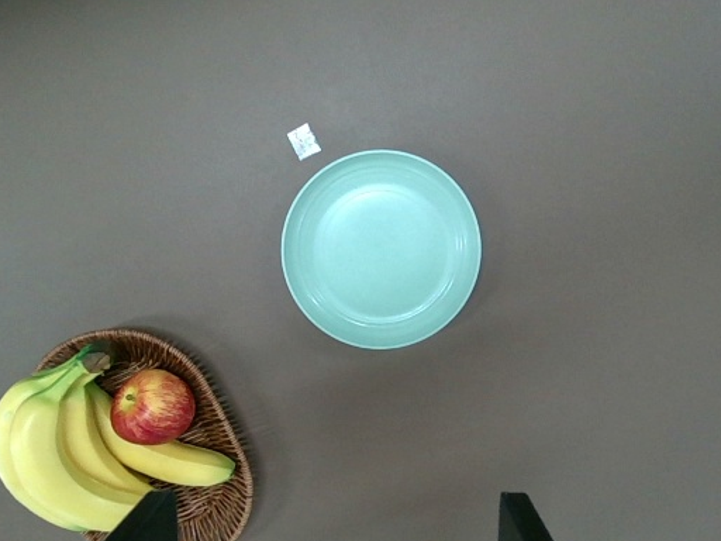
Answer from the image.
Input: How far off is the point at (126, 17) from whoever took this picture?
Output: 543 mm
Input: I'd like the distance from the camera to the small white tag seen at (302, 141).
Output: 552 mm
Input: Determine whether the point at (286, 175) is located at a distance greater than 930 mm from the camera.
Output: No
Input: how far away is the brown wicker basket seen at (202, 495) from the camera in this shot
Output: 597 mm
